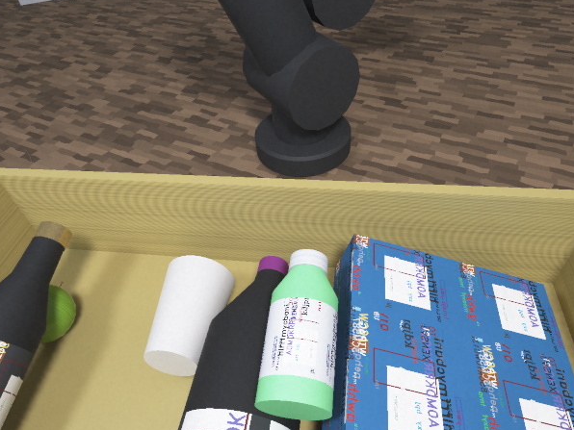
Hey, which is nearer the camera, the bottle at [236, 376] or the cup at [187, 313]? The bottle.
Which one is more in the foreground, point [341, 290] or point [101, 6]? Point [341, 290].
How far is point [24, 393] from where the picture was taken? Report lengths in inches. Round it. 15 in.
